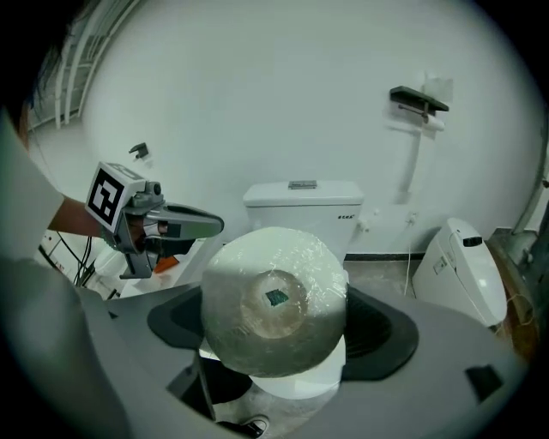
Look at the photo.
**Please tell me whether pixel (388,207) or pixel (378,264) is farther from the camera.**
Pixel (378,264).

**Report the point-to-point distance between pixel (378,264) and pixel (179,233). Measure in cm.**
125.9 cm.

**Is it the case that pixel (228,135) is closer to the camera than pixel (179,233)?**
No.

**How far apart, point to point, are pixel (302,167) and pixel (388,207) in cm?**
55.6 cm.

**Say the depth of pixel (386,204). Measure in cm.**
60.3 cm.

